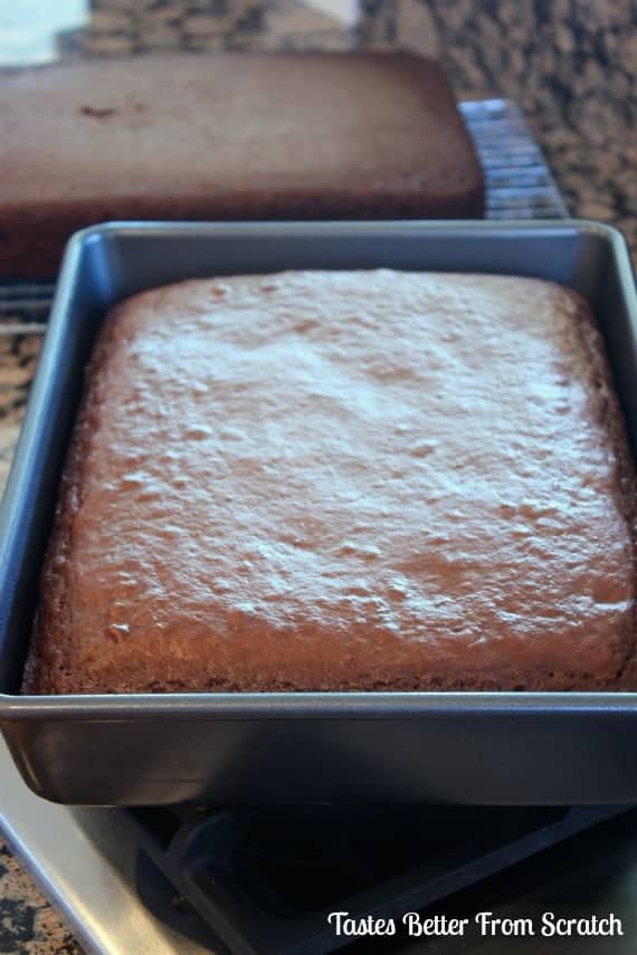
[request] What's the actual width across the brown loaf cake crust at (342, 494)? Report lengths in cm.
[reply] 21.0 cm.
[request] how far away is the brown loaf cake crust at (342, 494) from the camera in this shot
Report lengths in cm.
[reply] 63.9 cm.
